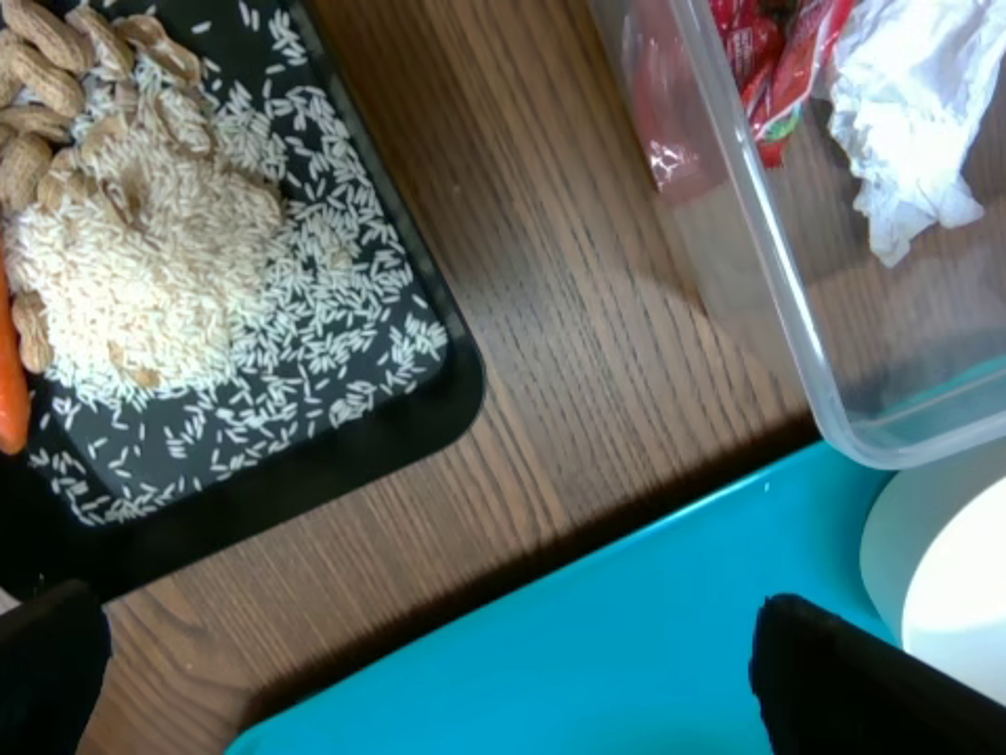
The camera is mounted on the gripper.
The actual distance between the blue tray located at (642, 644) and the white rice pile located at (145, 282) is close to 25.3 cm.
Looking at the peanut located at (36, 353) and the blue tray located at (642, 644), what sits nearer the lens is the peanut.
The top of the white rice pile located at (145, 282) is 1.6 cm above the table.
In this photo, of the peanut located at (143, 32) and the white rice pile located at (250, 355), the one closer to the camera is the peanut.
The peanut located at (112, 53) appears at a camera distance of 21.2 cm.
